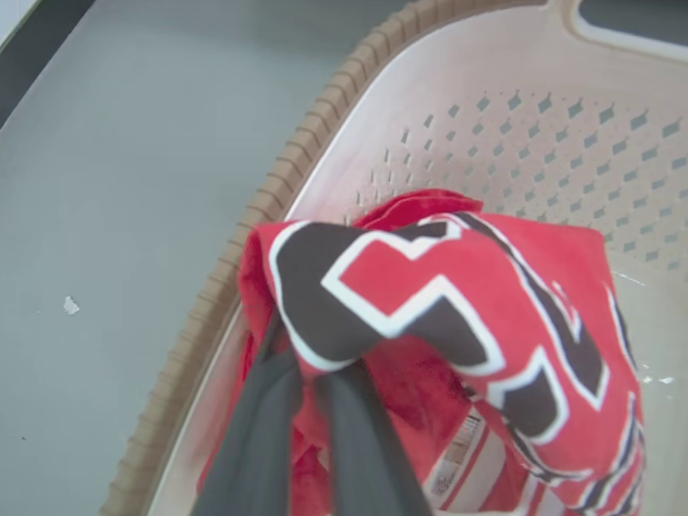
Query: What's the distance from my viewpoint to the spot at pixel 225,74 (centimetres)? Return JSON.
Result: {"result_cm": 39.6}
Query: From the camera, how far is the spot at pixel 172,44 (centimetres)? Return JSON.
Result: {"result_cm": 42.5}
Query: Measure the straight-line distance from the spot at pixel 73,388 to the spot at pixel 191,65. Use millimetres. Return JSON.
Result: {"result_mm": 350}
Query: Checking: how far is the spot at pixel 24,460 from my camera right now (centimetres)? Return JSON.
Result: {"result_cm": 26.2}
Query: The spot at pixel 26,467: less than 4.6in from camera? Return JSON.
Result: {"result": false}
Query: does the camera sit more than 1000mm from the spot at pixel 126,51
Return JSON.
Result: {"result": false}
